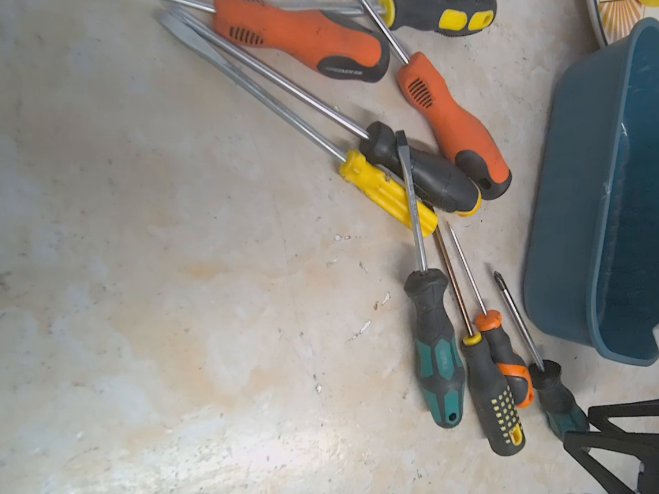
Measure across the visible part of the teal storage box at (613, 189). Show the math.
True span: about 22.8 cm
Opposite edges: (590, 344), (640, 21)
Span in the image = sqrt((640 - 590)^2 + (344 - 21)^2) = 327 px
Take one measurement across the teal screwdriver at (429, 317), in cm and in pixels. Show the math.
True span: about 17.1 cm
Opposite edges: (396, 131), (450, 428)
Span in the image = sqrt((450 - 396)^2 + (428 - 131)^2) = 302 px
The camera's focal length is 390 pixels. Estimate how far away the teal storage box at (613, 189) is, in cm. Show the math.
Distance from the camera = focal length * true span / span in the image = 390 * 22.8 / 327 = 27.2 cm
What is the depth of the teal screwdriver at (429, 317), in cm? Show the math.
Distance from the camera = focal length * true span / span in the image = 390 * 17.1 / 302 = 22.1 cm
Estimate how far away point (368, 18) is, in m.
0.22
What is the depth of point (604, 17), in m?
0.36
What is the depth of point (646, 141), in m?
0.39
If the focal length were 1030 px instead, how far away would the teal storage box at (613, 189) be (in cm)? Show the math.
Distance from the camera = focal length * true span / span in the image = 1030 * 22.8 / 327 = 71.8 cm
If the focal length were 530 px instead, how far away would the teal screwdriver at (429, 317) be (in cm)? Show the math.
Distance from the camera = focal length * true span / span in the image = 530 * 17.1 / 302 = 30.0 cm
